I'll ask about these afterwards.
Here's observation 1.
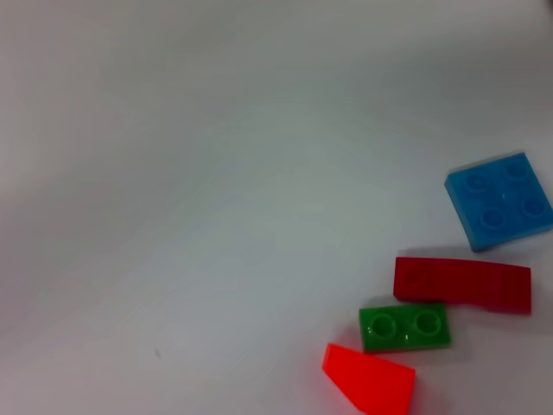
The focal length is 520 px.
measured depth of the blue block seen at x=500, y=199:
20.7 centimetres
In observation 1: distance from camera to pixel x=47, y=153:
25.5 centimetres
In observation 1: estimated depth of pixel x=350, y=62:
25.0 centimetres
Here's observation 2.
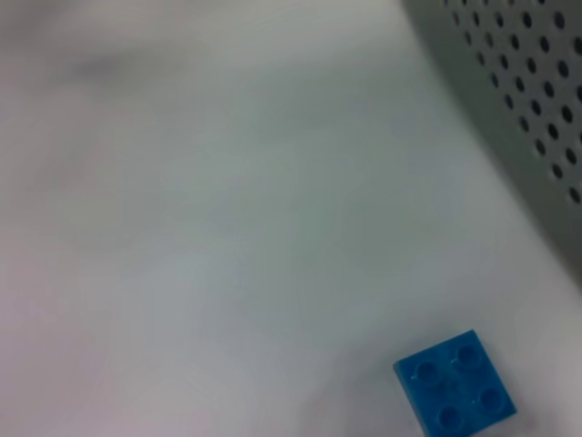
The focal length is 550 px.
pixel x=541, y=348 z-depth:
21.1 centimetres
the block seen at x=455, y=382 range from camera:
19.6 centimetres
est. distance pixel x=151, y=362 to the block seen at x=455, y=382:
11.2 centimetres
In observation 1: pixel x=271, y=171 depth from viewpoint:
23.6 centimetres
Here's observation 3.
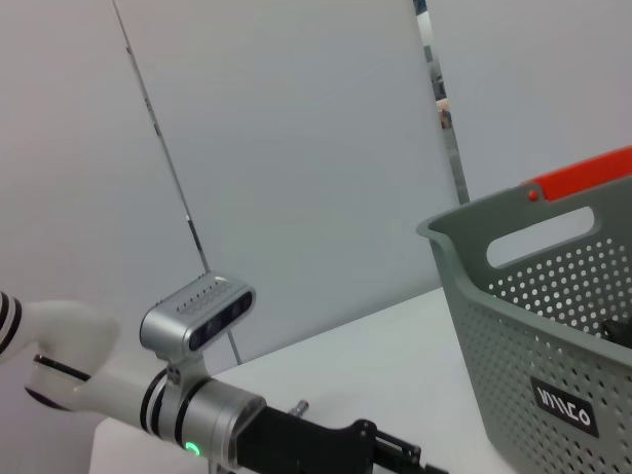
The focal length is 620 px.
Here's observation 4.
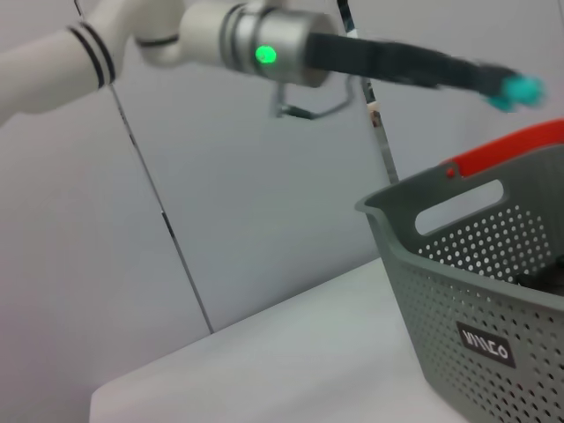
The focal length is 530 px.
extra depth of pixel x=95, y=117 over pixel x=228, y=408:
16.7 centimetres
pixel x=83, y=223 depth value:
80.8 centimetres
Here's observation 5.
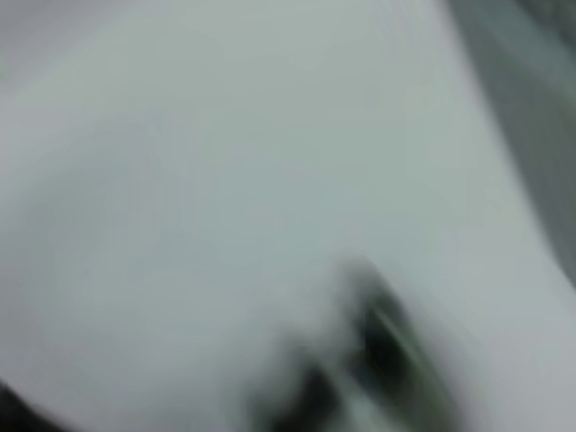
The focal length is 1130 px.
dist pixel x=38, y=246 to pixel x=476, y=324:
22.2 centimetres
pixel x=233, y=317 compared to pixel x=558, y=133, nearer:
Pixel x=558, y=133
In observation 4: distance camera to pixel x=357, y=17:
87.8 centimetres
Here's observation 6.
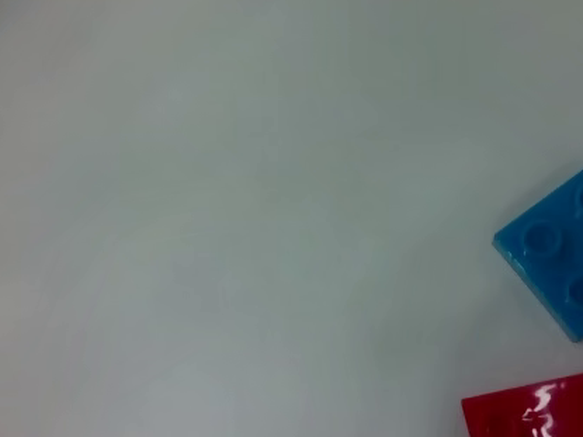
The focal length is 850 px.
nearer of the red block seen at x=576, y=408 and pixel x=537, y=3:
The red block seen at x=576, y=408
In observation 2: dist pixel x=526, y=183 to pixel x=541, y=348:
6.3 centimetres
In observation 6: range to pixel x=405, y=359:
21.5 centimetres
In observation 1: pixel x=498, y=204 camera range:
20.6 centimetres
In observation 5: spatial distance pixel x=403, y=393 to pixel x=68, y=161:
23.3 centimetres
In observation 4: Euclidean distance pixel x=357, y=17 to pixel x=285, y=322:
50.4 centimetres
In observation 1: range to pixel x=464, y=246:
21.3 centimetres
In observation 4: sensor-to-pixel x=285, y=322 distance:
80.6 centimetres
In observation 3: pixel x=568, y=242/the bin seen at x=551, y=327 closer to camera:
The bin seen at x=551, y=327
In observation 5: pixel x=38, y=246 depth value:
53.6 centimetres
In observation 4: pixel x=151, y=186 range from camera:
83.0 centimetres
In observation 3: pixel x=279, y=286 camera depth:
88.1 centimetres
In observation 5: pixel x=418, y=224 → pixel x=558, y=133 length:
16.9 centimetres
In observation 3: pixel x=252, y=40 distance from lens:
81.9 centimetres
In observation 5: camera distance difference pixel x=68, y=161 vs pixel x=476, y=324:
13.9 centimetres
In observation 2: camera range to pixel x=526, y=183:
21.0 centimetres
